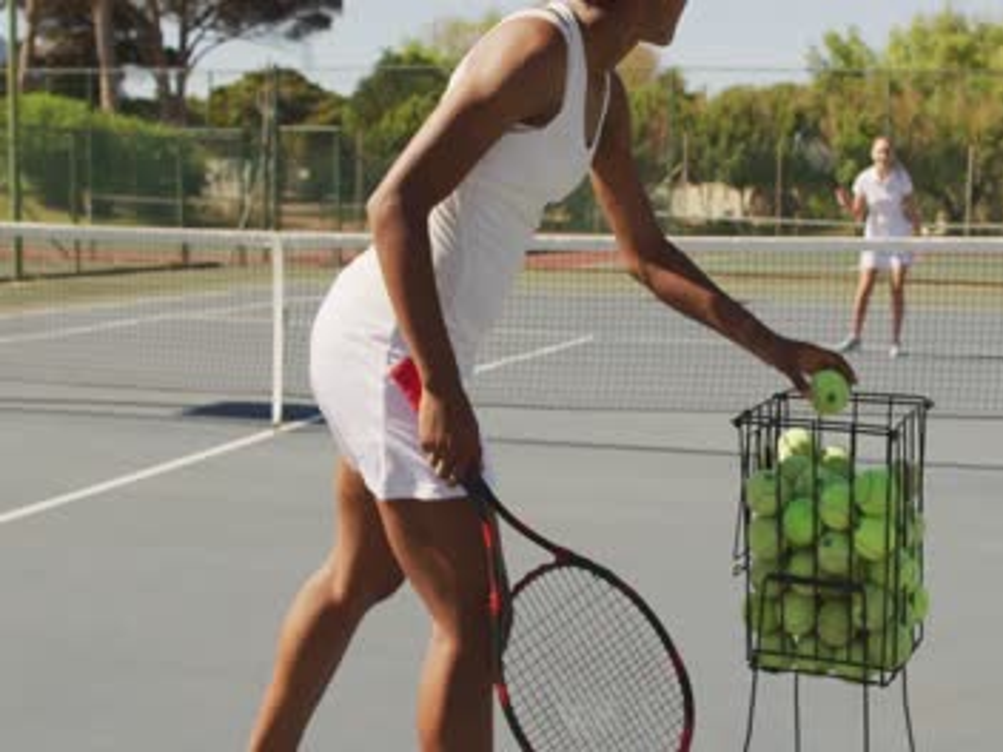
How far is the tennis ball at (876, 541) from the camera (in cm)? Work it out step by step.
Endpoints: (873, 516), (873, 561)
Actual size: about 6.8 cm
Size in pixels = 561 - 516 = 45 px
Focal length: about 1680 px
Distance = focal length * actual size / size in pixels = 1680 * 6.8 / 45 = 253.9 cm
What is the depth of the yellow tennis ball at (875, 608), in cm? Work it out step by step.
Endpoints: (872, 585), (872, 631)
Actual size: about 6.9 cm
Size in pixels = 631 - 585 = 46 px
Distance = focal length * actual size / size in pixels = 1680 * 6.9 / 46 = 252.0 cm
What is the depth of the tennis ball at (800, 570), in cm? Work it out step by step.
Endpoints: (802, 550), (803, 595)
Actual size: about 6.9 cm
Size in pixels = sqrt((803 - 802)^2 + (595 - 550)^2) = 45 px
Distance = focal length * actual size / size in pixels = 1680 * 6.9 / 45 = 257.6 cm
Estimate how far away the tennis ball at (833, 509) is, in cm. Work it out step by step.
Endpoints: (835, 481), (834, 530)
Actual size: about 7.4 cm
Size in pixels = sqrt((835 - 834)^2 + (530 - 481)^2) = 49 px
Distance = focal length * actual size / size in pixels = 1680 * 7.4 / 49 = 253.7 cm
